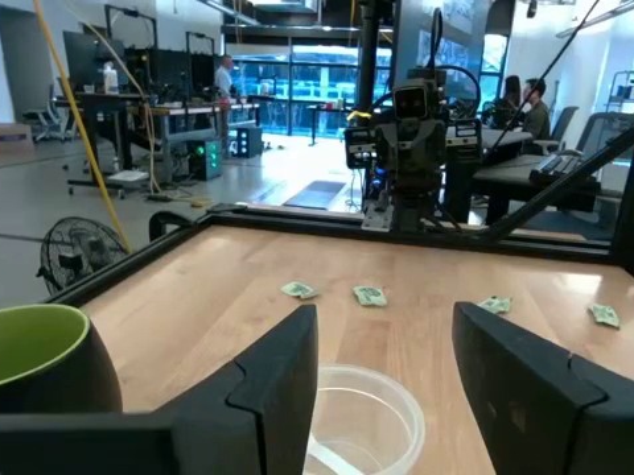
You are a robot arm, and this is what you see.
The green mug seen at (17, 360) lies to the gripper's left.
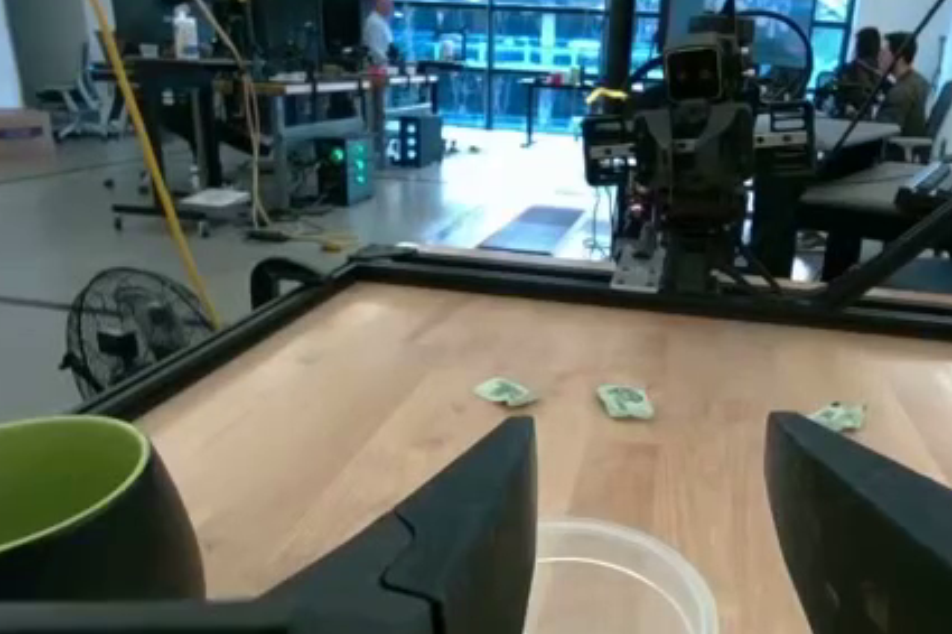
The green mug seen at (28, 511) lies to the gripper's left.
